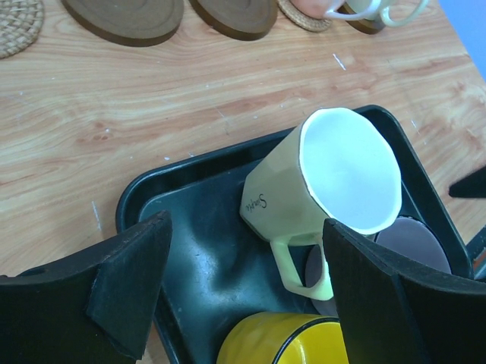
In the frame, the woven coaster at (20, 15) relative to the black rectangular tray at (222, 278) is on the left.
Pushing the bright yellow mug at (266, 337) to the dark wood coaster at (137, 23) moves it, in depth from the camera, farther
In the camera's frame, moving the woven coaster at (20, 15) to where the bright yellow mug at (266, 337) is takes 7.4 inches to the right, 8.8 inches down and 2.0 inches back.
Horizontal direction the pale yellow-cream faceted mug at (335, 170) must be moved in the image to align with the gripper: left.
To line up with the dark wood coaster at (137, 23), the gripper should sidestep left.
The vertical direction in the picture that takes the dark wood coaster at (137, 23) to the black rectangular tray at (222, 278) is down.
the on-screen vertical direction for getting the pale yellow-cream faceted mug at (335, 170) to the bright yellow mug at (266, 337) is down
